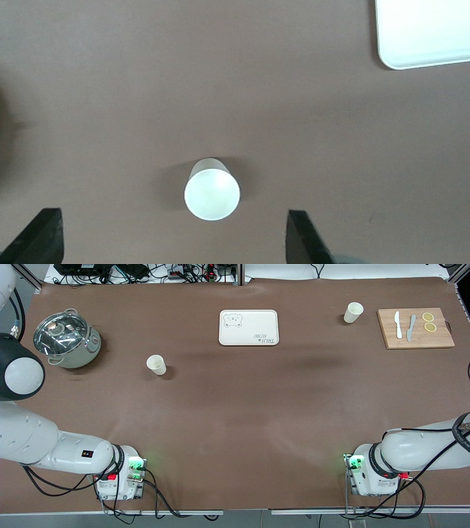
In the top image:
Do we move right or left to line up with the cup near (213, 189)?
[A] left
[B] right
[B] right

How far is the cup near (213, 189) beyond where the jaws currently end, along the gripper axis?
[A] 357.5 cm
[B] 75.6 cm
[C] 34.8 cm
[D] 164.4 cm
[C] 34.8 cm

